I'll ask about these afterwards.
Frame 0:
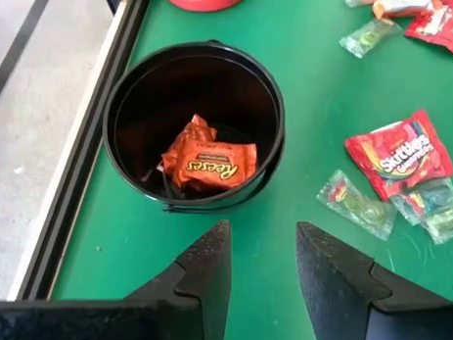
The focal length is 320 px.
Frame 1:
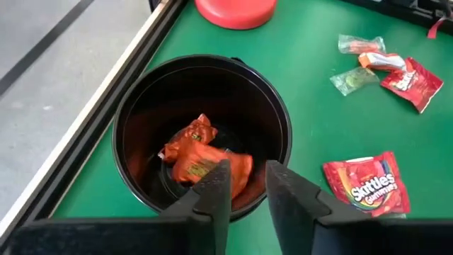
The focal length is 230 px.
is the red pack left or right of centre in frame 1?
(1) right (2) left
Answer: 1
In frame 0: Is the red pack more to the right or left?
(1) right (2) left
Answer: 1
